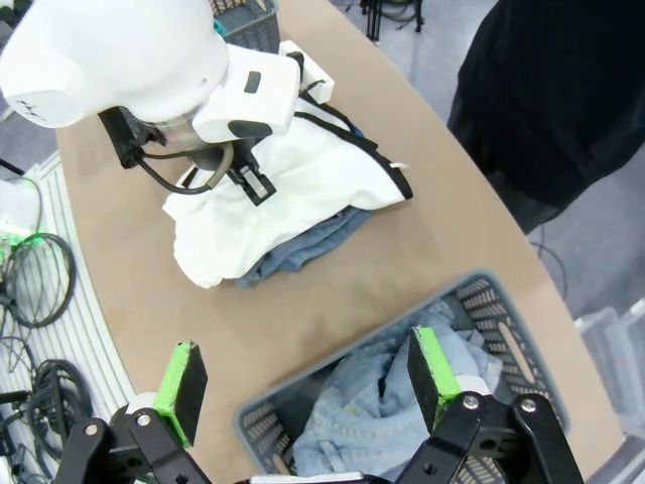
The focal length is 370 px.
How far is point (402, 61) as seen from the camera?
153.0cm

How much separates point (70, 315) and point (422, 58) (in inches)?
66.80

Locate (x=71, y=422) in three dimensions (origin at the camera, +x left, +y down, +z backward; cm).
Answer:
(53.3, 36.5, -58.3)

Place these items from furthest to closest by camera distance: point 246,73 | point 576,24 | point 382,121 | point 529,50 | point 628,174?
point 628,174, point 382,121, point 529,50, point 576,24, point 246,73

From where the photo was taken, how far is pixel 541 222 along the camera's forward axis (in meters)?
0.692

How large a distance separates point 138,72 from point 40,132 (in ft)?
7.433

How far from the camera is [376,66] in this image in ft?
1.787

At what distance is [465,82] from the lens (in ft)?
1.948

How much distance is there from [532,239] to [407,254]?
44.27 inches

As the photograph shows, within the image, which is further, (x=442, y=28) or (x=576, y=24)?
(x=442, y=28)

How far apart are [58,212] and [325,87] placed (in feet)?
2.426

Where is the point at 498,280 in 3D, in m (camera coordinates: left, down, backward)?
(-0.176, 0.030, -0.339)

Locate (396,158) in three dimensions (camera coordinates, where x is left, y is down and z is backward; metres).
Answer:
(-0.105, -0.131, -0.507)

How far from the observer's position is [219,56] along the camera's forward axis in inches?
8.56

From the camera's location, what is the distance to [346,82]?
541 millimetres

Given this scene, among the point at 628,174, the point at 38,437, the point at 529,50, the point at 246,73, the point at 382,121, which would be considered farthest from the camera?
the point at 628,174

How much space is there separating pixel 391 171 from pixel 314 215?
10.6 centimetres

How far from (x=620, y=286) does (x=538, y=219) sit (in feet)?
3.530

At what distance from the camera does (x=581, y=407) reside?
408 mm

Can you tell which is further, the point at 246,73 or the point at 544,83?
the point at 544,83

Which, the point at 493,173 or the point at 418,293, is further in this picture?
the point at 493,173

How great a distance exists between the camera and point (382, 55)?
1.801 feet

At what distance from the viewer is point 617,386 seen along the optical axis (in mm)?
1102
